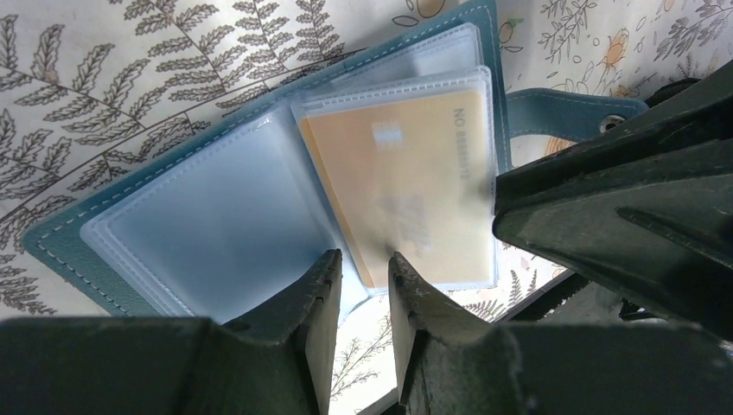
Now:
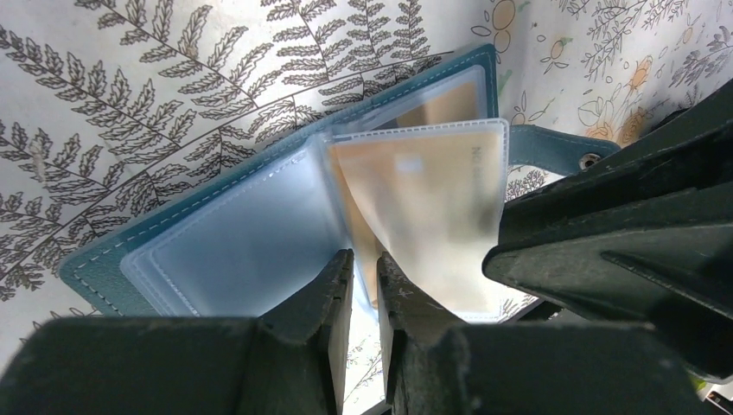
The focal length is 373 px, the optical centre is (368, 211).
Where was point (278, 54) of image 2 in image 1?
[158, 69]
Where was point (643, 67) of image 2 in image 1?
[618, 42]
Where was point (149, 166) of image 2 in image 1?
[27, 200]
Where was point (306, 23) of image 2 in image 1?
[185, 33]
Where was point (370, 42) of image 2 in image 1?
[269, 46]
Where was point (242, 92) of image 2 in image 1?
[123, 113]
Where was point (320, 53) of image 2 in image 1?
[209, 63]
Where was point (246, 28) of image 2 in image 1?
[113, 45]
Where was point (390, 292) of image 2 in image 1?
on the gripper
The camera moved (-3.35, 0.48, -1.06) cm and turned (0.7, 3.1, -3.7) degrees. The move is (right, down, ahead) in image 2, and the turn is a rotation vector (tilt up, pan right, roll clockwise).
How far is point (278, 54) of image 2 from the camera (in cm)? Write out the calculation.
Match in image 1: (158, 69)
Lens distortion: small
Corrected for the turn = (158, 69) rotated by (-0.7, -3.1, 3.7) degrees = (142, 55)
Shift in x = 142 − 278 = -136 px
Pixels from centre = 142 − 368 = -226 px
Depth = (focal length × move right − pixels from centre × move ahead) ÷ shift = (373 × (-3.35) − (-226) × (-1.06)) ÷ (-136) = (-1249.55 − 239.56) ÷ (-136) = -1489.11 ÷ (-136) = 10.9 cm
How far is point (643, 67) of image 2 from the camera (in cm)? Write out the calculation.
Match in image 1: (618, 42)
Lens distortion: small
Corrected for the turn = (618, 42) rotated by (-0.7, -3.1, 3.7) degrees = (598, 68)
Shift in x = 598 − 643 = -45 px
Pixels from centre = 598 − 368 = 230 px
Depth = (focal length × move right − pixels from centre × move ahead) ÷ shift = (373 × (-3.35) − 230 × (-1.06)) ÷ (-45) = (-1249.55 − (-243.8)) ÷ (-45) = -1005.75 ÷ (-45) = 22.4 cm
